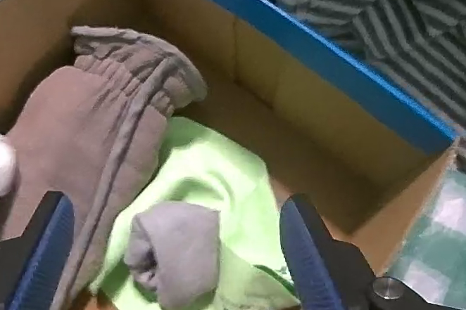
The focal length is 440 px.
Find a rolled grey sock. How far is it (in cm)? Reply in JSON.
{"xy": [172, 251], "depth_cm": 21.7}
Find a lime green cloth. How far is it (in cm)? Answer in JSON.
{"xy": [221, 194], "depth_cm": 26.8}
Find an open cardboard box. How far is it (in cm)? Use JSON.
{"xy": [263, 32], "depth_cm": 21.4}
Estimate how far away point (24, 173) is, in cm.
24.4
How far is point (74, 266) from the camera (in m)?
0.24
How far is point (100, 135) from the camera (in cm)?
24.7
